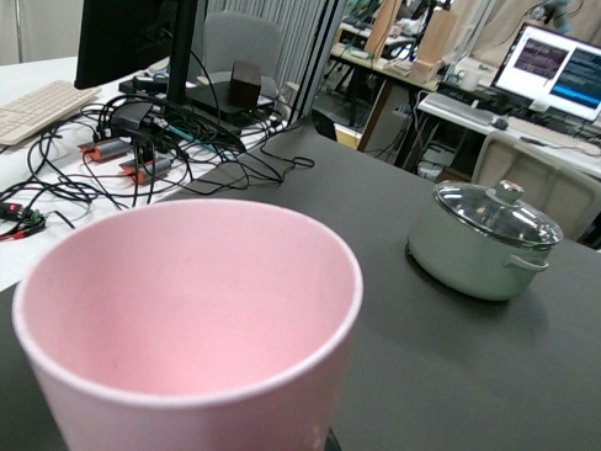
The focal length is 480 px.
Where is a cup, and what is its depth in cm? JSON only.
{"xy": [190, 346], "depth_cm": 14.7}
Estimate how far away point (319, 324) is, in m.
0.124
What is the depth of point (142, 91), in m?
1.324
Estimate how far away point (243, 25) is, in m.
2.163
